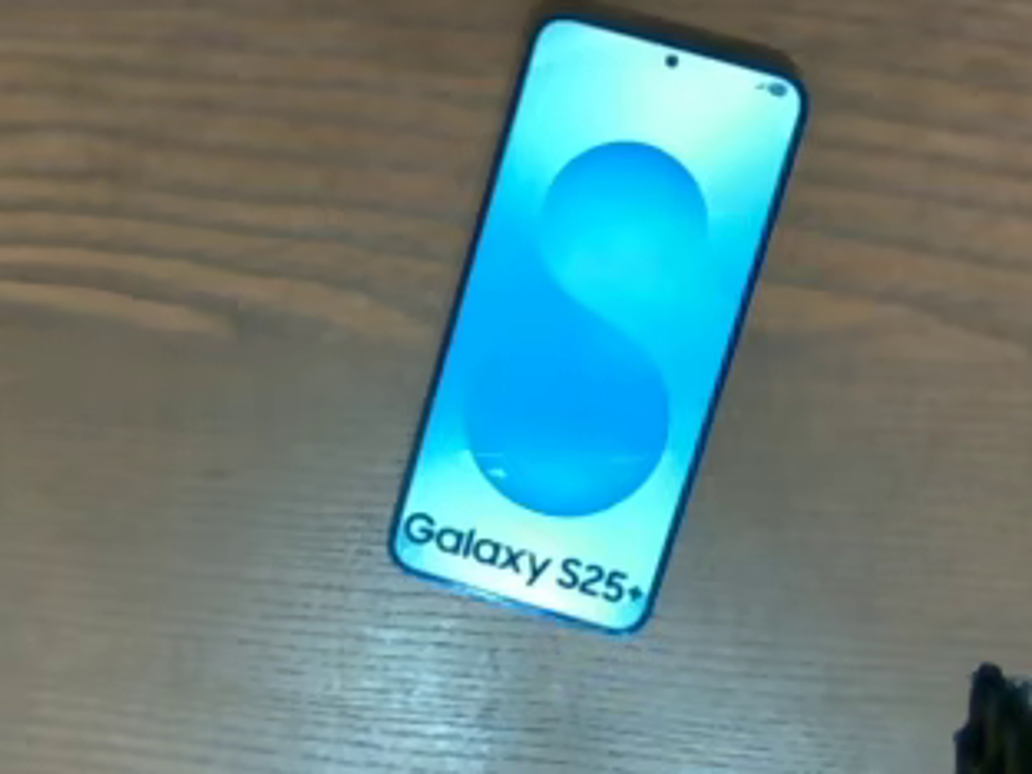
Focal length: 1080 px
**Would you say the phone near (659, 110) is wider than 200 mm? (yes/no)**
No

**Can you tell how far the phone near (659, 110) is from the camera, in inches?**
11.1 in

